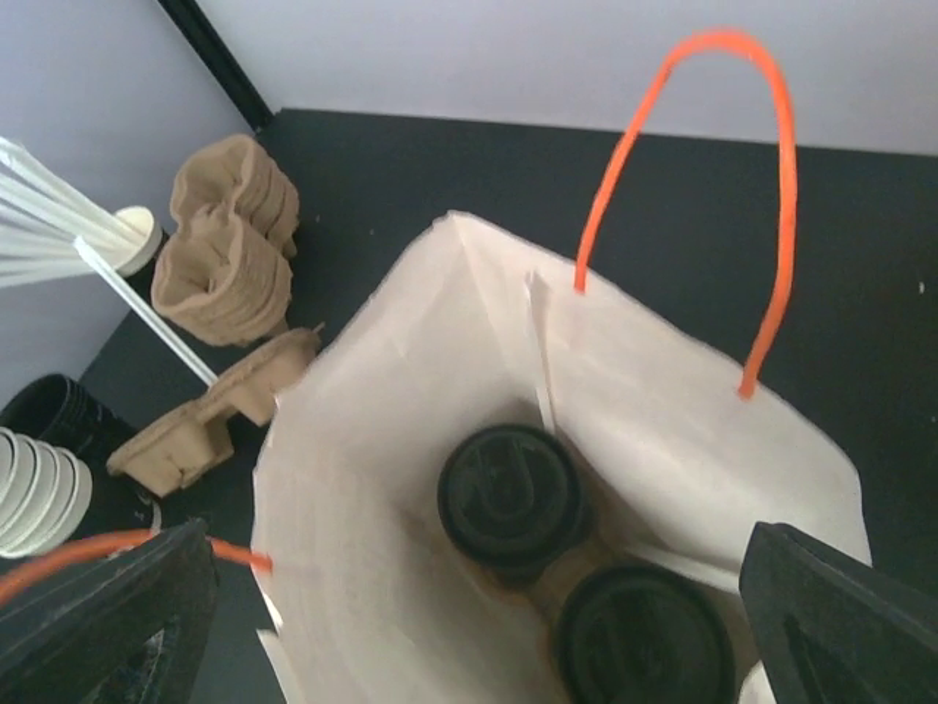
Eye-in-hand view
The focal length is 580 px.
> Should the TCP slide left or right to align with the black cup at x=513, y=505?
For the black cup at x=513, y=505, it's right.
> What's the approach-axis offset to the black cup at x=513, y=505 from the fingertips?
Roughly 18.7 cm ahead of the tips.
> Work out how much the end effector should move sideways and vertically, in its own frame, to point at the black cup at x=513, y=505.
Move the gripper 2.3 cm right and 15.0 cm down.
